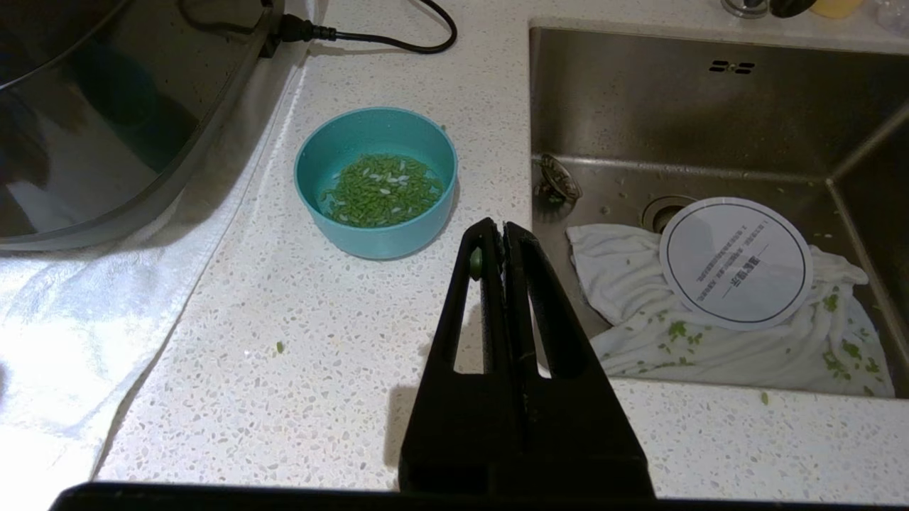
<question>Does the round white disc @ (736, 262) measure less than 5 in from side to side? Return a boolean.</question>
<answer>false</answer>
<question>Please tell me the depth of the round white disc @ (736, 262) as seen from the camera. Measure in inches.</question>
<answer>22.4 in</answer>
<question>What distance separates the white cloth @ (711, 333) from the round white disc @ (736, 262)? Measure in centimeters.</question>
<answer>10.1 cm</answer>
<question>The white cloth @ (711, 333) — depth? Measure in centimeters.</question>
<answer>53.7 cm</answer>
